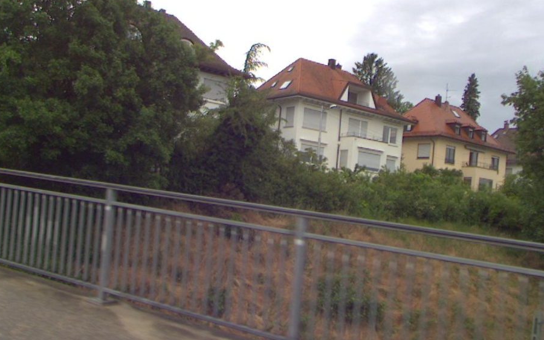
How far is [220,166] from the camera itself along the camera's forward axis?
24.1 metres

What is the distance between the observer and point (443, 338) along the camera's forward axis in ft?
81.1

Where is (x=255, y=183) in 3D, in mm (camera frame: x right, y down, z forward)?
(-708, 574, 26339)

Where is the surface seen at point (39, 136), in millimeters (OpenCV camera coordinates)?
(-6318, -884, 16099)

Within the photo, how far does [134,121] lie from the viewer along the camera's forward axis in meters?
18.0

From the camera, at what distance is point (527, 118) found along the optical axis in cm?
3465

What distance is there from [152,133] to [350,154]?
41.1m

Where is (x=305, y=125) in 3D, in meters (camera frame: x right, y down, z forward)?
(3.10, -3.95, 56.11)

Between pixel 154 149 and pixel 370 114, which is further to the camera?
pixel 370 114

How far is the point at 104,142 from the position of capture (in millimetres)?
17152

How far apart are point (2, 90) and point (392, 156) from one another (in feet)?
168

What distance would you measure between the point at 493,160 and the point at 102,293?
69.7 metres

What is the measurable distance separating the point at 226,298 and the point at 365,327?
20.5ft

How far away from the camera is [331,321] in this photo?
21.9 metres

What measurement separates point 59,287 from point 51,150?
4034 mm

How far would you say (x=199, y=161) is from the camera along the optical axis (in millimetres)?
24391

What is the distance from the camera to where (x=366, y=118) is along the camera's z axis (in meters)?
60.7

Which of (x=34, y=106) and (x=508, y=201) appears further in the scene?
(x=508, y=201)

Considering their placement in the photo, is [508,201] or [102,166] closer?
[102,166]

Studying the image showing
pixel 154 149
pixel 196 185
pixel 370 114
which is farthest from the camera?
pixel 370 114

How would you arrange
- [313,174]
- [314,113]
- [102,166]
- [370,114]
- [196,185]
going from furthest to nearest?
[370,114] → [314,113] → [313,174] → [196,185] → [102,166]

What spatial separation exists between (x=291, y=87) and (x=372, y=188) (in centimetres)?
2598

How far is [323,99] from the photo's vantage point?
5635 centimetres
